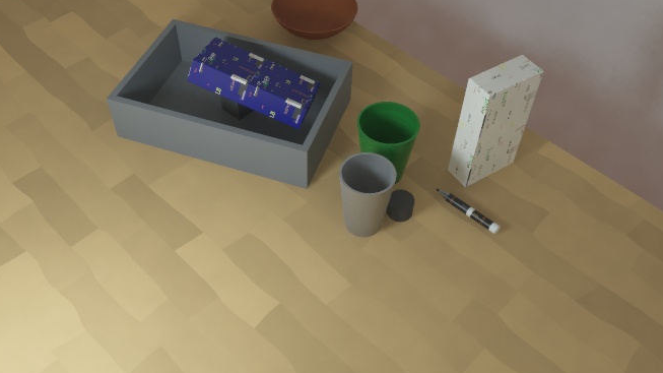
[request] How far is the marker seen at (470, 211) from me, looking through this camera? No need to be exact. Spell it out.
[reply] thirty-six inches
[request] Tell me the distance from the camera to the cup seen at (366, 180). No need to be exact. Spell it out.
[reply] thirty-five inches
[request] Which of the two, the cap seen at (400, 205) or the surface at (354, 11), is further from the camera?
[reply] the surface at (354, 11)
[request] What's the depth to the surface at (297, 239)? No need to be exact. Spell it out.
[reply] thirty-five inches
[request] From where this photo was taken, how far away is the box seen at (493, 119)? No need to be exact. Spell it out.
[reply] thirty-five inches
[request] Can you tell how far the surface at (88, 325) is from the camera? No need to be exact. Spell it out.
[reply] thirty-two inches
